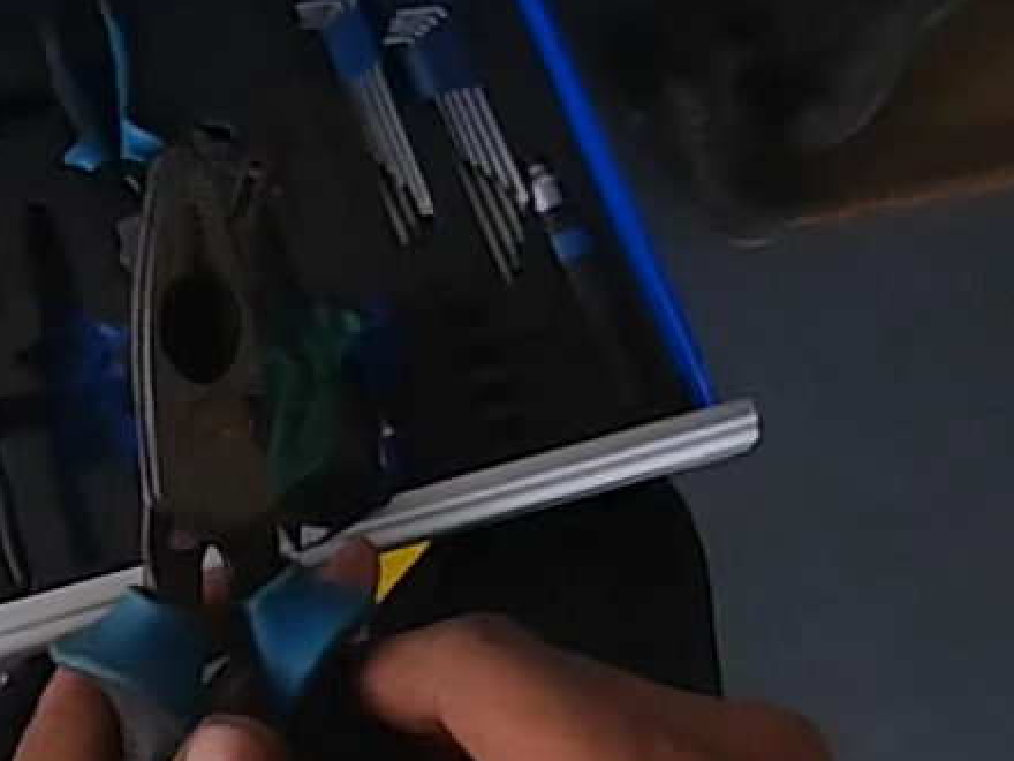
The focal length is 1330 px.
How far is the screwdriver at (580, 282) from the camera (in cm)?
73.3
